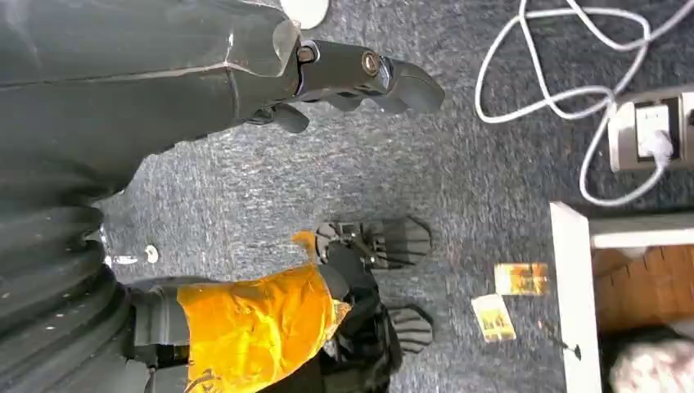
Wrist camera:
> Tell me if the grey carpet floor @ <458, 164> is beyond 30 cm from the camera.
yes
